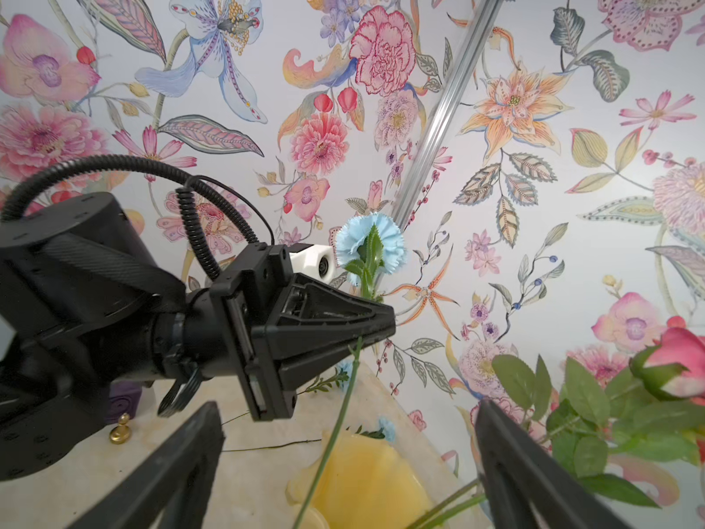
I'd like to know how much farther the spot at (473, 305) is than the spot at (594, 408) from where the camera is.
15.3 inches
Which of these two is further from the camera: the spot at (585, 484), the spot at (535, 357)?
The spot at (535, 357)
The spot at (43, 390) closer than the spot at (120, 55)?
Yes
For this image, is the spot at (507, 123) less than 51 inches away from the camera?
Yes
